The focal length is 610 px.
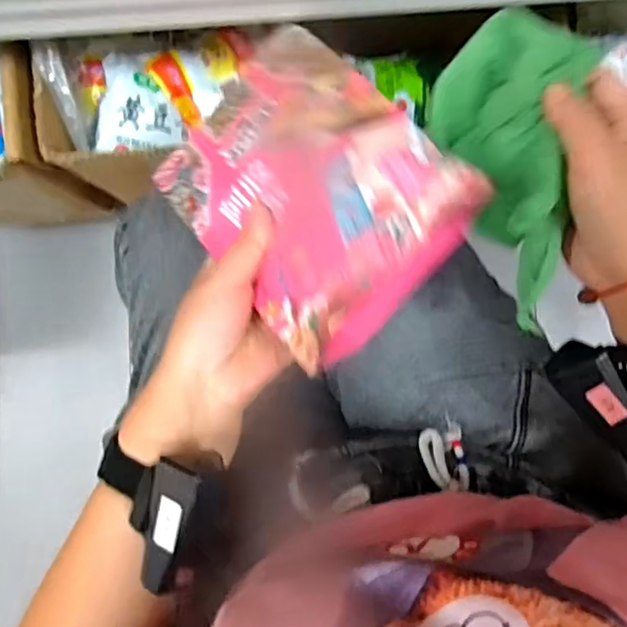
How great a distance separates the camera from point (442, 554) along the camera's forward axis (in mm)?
290

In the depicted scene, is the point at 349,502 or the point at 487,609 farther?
the point at 349,502

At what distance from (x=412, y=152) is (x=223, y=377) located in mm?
167

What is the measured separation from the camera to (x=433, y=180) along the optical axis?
0.322 meters

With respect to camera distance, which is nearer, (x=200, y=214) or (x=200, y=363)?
(x=200, y=363)

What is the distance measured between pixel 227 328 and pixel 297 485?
0.139 metres

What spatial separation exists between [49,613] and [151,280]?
9.09 inches

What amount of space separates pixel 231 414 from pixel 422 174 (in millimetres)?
175

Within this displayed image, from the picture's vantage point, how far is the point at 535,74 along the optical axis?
13.33 inches

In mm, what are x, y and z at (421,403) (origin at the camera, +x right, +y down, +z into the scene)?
(78, 64, 443)

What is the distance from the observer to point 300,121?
0.374 m

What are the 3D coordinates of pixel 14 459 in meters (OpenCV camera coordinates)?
(-0.463, 0.224, 0.963)

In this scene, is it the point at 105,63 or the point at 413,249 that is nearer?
the point at 413,249

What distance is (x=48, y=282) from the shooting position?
0.984 m

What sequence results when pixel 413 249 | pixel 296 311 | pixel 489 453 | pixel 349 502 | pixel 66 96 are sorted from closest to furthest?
pixel 413 249 → pixel 296 311 → pixel 349 502 → pixel 489 453 → pixel 66 96

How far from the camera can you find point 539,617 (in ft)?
0.724

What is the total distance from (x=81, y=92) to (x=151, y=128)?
0.075m

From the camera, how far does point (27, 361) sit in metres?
0.972

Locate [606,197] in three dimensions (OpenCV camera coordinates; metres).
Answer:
(0.161, -0.064, 0.332)

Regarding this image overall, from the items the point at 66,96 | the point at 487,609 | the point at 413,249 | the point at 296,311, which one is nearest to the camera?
the point at 487,609

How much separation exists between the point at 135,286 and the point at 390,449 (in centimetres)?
23.1

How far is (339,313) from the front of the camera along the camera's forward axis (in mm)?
326

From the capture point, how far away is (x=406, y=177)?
326 millimetres
